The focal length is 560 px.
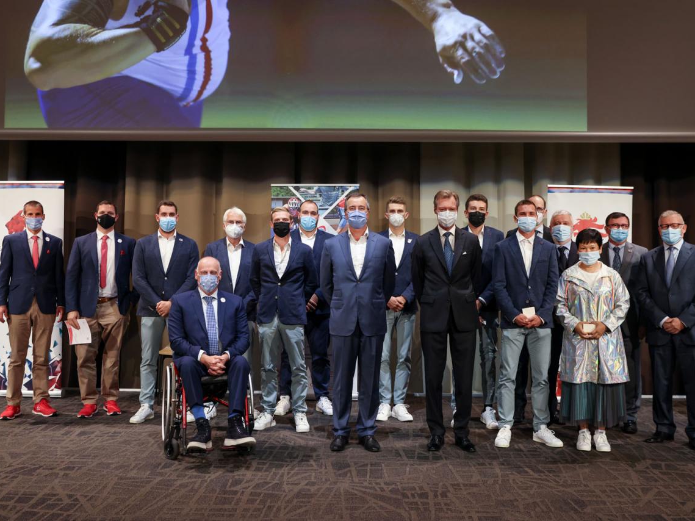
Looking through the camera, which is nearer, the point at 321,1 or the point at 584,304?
the point at 584,304

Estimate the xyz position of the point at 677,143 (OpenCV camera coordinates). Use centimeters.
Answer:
(334, -118, 559)

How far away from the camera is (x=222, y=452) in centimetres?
361

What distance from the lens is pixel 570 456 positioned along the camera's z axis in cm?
354

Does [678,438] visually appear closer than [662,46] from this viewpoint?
Yes

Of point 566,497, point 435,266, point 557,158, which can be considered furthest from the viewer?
point 557,158

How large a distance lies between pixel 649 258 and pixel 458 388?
5.58 ft

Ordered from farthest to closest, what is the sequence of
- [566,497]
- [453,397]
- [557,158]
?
[557,158], [453,397], [566,497]

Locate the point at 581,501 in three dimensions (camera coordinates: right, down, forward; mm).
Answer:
(1190, 1229, 2817)

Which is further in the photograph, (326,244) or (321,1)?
(321,1)

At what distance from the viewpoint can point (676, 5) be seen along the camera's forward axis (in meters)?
4.87

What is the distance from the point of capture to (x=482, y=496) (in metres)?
2.88

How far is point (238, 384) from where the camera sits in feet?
11.6

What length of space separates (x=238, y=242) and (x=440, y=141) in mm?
1994

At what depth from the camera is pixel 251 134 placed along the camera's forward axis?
4933mm

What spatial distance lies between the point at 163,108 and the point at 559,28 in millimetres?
3565

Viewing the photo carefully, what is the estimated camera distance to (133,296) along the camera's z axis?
15.9 ft

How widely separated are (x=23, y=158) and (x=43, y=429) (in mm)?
2956

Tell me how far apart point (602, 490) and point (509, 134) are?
3.05 m

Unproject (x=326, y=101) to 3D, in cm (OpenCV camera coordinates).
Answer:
(-19, -140, 491)

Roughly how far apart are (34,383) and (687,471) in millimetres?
4746

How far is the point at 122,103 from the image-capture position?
4944mm

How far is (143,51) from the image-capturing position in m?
4.95
